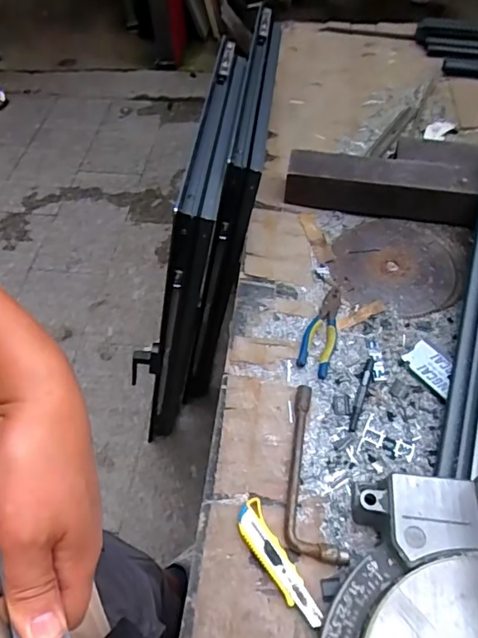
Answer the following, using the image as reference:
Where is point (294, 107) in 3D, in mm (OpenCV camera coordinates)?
(140, -532, 1277)

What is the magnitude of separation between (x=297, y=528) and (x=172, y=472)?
812mm

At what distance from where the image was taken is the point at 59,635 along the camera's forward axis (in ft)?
0.881

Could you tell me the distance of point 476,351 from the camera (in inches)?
32.46

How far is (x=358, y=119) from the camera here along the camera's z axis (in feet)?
4.097

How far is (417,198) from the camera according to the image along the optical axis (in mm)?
1017

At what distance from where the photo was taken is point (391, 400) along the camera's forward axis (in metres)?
0.812

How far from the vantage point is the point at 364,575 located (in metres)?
0.608

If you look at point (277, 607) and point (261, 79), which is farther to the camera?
point (261, 79)

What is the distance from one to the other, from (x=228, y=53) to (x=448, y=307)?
2.194 feet

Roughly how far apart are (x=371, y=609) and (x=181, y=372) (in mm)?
732

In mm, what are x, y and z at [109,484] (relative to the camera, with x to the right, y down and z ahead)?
(-361, 460, 1412)

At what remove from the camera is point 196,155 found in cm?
82.0

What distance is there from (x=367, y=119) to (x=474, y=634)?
3.606 ft

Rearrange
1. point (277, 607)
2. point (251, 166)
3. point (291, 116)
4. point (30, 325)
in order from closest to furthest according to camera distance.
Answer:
1. point (30, 325)
2. point (277, 607)
3. point (251, 166)
4. point (291, 116)

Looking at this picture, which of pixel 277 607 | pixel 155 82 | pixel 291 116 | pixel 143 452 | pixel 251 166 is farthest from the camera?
pixel 155 82

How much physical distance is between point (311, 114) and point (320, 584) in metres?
1.024

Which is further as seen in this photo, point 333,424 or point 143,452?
point 143,452

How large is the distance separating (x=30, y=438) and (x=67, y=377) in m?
0.042

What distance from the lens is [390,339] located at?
888 millimetres

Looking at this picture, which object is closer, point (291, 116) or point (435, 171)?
point (435, 171)

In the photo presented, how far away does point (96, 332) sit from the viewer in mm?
1684

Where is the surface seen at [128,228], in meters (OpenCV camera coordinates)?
(-0.429, -0.349, 1.966)
